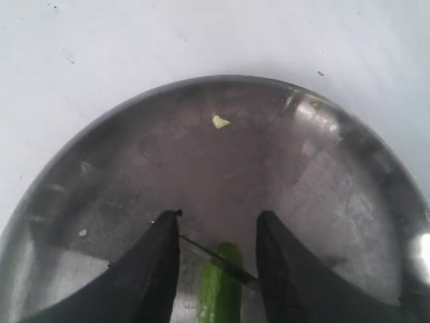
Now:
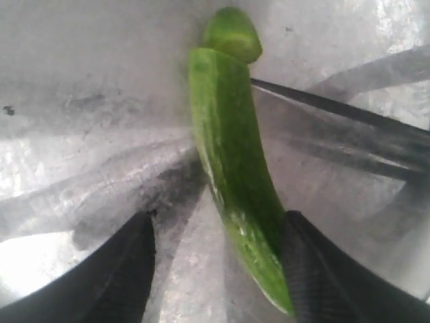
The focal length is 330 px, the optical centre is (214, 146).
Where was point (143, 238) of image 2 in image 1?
on the gripper
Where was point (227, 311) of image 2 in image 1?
out of view
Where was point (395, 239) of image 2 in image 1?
out of view
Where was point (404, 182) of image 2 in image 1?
out of view
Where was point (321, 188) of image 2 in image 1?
out of view
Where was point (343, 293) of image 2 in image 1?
on the gripper
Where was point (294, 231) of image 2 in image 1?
on the gripper
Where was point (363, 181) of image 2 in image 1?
out of view
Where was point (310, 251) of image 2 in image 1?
on the gripper
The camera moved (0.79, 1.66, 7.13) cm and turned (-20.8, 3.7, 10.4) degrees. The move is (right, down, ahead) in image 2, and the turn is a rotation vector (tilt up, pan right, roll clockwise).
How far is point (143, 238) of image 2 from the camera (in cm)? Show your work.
Same point in image 1: it moves with the camera, so can't triangulate
Depth ≈ 9.9 cm
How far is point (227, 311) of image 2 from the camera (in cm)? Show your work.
Same point in image 1: out of view, so can't triangulate
Depth ≈ 15.0 cm
